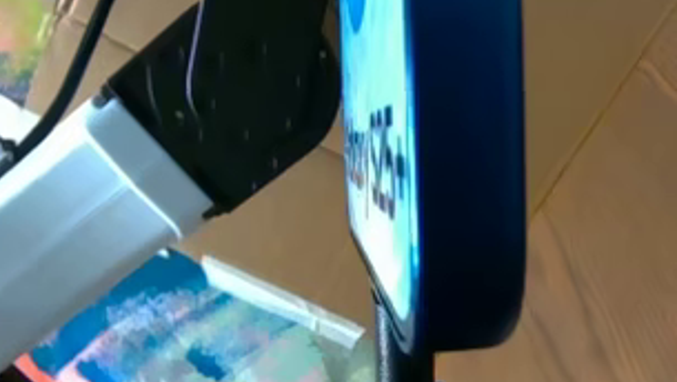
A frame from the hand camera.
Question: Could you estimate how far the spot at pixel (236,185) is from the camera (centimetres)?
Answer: About 23.3 cm.

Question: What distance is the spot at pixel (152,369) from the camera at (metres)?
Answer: About 1.095 m.

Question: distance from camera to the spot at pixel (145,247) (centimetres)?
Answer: About 24.6 cm.

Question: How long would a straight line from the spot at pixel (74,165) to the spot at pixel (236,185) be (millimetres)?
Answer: About 53 mm.

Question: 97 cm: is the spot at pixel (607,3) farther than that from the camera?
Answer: No.

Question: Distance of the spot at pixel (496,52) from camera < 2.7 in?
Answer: Yes.

